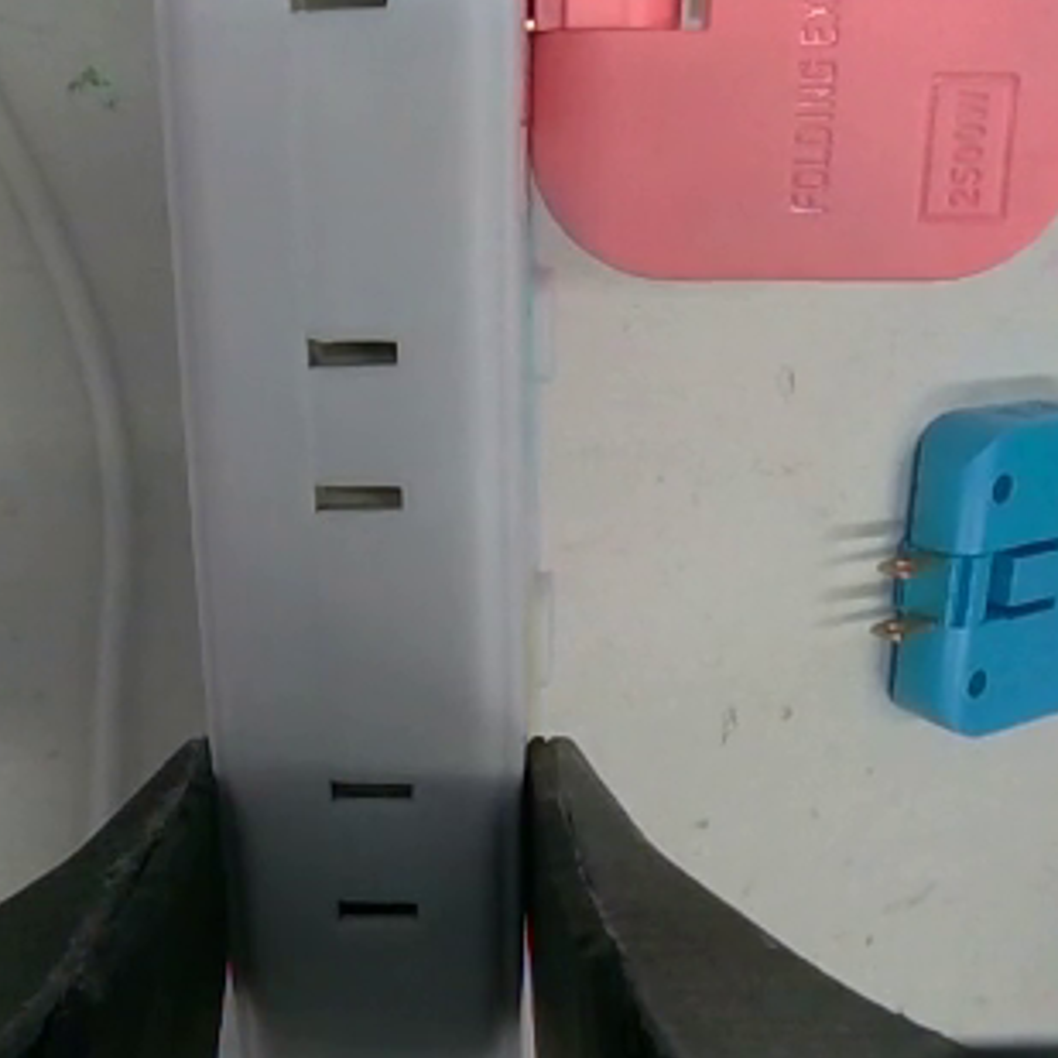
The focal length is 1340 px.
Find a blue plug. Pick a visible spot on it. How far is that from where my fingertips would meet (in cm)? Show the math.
Where the fingertips would meet: pixel (386, 756), depth: about 14.8 cm
Blue plug: pixel (1011, 573), depth: about 26.0 cm
Forward = object depth - fingertip depth = 26.0 - 14.8 = 11.2 cm
Right of the fingertips: about 11.6 cm
Down from the fingertips: about -1.7 cm
Straight-line distance = sqrt(forward^2 + right^2 + down^2) = sqrt(11.2^2 + 11.6^2 + (-1.7)^2) = 16.2 cm
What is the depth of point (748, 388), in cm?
23.3
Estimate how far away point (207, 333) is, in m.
0.112
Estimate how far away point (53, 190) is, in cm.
16.6
